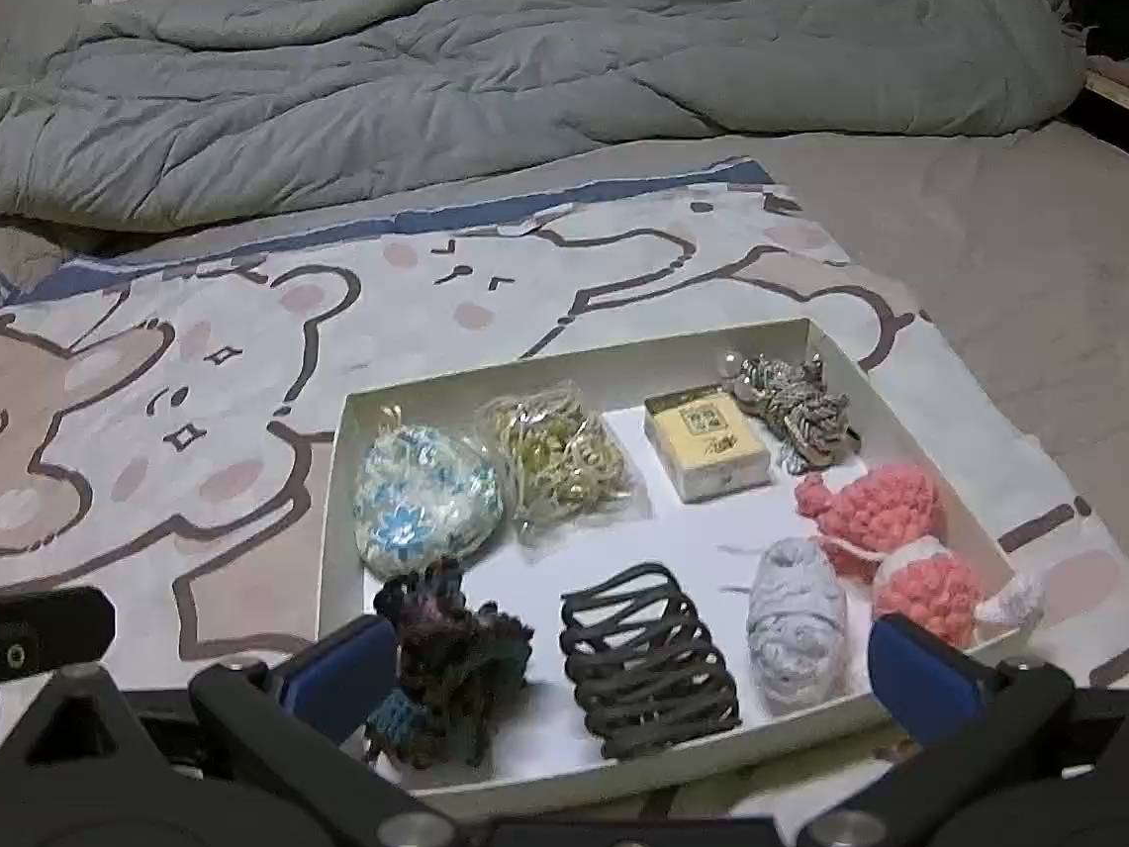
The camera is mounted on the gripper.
* **the small yellow box located at (707, 441) z distance from camera:** 0.425 metres
* **width of the small yellow box located at (707, 441) in scene:** 0.057 metres
